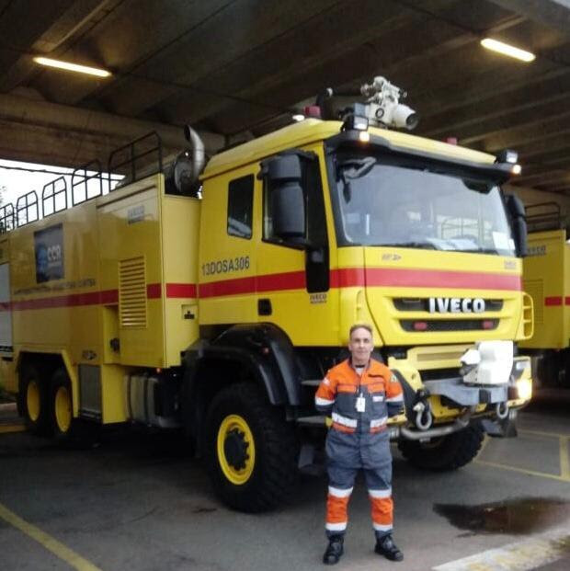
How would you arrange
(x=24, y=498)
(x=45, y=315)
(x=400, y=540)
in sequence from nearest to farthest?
1. (x=400, y=540)
2. (x=24, y=498)
3. (x=45, y=315)

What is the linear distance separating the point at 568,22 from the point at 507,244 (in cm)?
441

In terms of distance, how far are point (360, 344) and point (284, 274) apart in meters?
1.35

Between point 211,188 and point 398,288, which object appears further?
point 211,188

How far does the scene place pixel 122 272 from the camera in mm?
7527

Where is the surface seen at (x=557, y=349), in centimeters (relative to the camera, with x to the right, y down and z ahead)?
(400, 94, 1078)

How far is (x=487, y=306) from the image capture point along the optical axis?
20.2 feet

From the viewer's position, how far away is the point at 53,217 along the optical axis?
30.0 feet

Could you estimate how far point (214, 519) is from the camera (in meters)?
5.89

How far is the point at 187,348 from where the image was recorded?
6863 millimetres

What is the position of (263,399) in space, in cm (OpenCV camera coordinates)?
(-17, 91, 586)

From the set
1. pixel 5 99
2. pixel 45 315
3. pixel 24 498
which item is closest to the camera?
pixel 24 498

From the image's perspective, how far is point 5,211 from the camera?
11.3m

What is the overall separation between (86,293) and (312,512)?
12.4 ft

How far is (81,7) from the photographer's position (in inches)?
381

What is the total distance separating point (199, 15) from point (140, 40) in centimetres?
129

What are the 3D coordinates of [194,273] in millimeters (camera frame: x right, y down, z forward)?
(-856, -113, 6949)

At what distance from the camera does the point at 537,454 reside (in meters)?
8.28

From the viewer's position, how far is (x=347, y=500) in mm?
4859

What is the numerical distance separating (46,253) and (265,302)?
14.4 feet

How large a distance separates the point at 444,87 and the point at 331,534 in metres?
10.3

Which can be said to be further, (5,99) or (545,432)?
(5,99)

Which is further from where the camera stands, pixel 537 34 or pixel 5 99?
pixel 5 99
